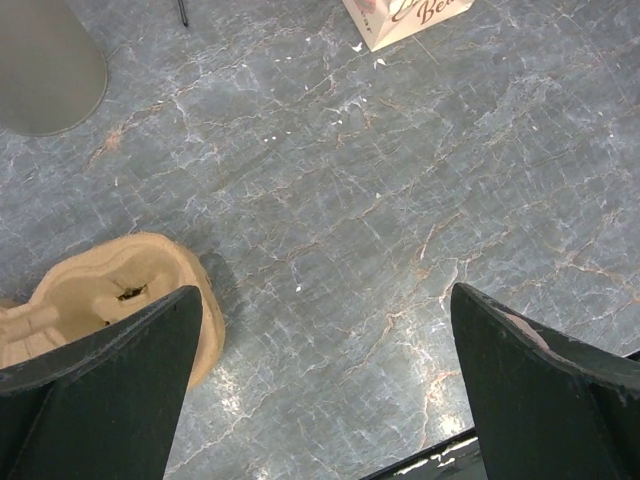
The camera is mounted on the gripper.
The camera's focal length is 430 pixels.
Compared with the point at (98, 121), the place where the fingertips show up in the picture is lower.
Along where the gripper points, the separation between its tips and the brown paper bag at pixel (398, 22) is 11.9 in.
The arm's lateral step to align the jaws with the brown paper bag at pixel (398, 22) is 2.5 in right.
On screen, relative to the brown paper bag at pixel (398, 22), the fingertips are lower.
